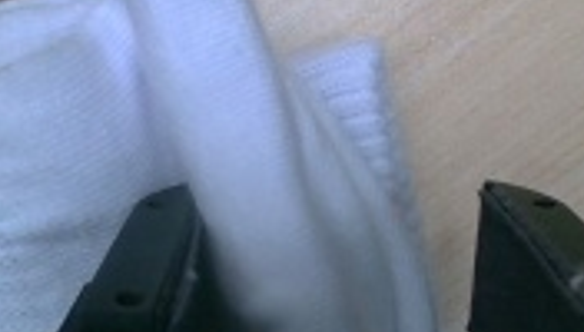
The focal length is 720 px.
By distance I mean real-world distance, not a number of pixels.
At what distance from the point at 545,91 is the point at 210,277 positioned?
0.237 feet

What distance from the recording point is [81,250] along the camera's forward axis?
91mm

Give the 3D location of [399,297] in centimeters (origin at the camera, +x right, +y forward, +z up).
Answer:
(1.4, 9.7, -1.8)

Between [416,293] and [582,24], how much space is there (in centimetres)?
6.3

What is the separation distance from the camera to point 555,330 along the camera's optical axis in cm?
7.6

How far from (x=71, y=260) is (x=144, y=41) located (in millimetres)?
29

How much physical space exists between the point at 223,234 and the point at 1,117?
3.1 centimetres

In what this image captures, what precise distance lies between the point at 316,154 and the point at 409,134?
0.037m

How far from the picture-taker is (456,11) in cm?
12.8

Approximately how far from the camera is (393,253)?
97 mm

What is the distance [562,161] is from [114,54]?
0.080m

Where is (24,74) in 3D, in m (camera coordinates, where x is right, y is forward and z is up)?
(-0.033, 0.089, 0.011)

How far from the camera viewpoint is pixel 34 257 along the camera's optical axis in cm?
9.0

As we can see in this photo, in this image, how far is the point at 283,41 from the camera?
0.125 m

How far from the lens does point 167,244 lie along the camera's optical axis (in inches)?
3.20

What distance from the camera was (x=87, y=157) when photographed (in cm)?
9.0

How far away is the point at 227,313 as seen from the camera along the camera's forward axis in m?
0.089

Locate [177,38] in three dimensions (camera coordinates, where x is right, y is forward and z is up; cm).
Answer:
(-1.4, 9.0, 1.6)
